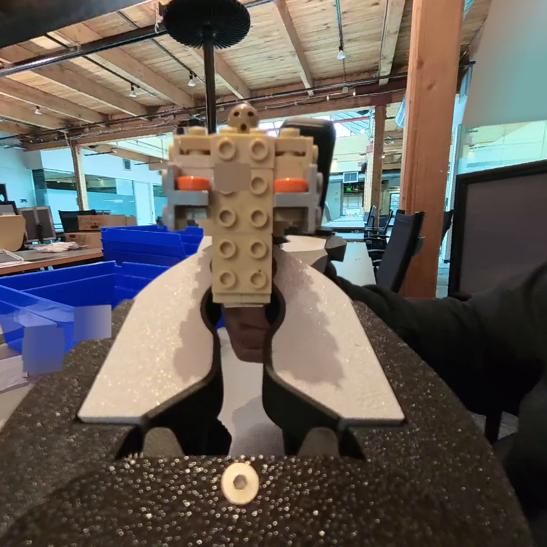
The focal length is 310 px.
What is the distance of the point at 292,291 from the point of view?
0.326 feet

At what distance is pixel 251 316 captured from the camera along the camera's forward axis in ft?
0.751

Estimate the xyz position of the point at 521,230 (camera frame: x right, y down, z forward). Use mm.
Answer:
(511, -89, 698)

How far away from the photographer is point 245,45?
175.08 inches

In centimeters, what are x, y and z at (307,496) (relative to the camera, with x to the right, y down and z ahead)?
(0.5, 3.5, 4.8)

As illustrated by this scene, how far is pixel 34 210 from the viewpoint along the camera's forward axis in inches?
99.14

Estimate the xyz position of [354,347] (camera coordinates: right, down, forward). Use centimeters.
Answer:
(2.0, 1.9, 8.1)

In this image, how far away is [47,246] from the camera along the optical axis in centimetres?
219.4

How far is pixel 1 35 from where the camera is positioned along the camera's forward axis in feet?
7.726

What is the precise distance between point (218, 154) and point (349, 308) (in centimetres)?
5.8

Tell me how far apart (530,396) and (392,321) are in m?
0.118

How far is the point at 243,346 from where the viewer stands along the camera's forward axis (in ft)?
0.794

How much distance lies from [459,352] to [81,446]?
0.359 metres

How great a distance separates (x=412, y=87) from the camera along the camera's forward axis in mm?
1485

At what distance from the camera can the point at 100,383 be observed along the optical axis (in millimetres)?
65
